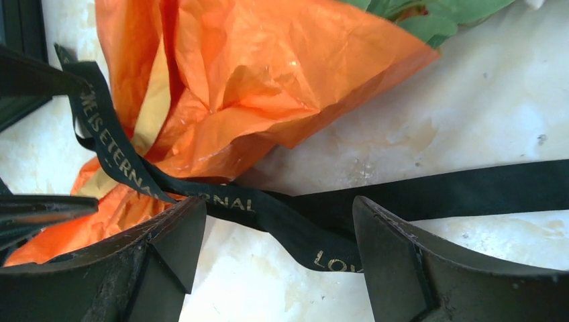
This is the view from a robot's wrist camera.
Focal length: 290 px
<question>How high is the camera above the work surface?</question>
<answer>It's 189 mm up.</answer>
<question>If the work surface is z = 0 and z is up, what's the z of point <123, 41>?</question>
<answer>It's 67 mm up.</answer>
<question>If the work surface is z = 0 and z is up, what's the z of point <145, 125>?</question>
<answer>It's 63 mm up.</answer>
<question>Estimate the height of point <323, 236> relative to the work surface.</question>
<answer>Its height is 37 mm.</answer>
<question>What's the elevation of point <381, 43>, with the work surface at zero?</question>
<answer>Its height is 74 mm.</answer>
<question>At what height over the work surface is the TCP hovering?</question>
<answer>I'd estimate 54 mm.</answer>
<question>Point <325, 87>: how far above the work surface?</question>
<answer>It's 78 mm up.</answer>
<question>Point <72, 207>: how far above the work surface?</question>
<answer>Its height is 95 mm.</answer>
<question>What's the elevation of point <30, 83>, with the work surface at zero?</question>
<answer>It's 100 mm up.</answer>
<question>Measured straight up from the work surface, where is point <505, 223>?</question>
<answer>It's 0 mm up.</answer>
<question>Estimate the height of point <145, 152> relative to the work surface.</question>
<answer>It's 59 mm up.</answer>
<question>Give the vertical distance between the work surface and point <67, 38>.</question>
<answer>Its height is 0 mm.</answer>
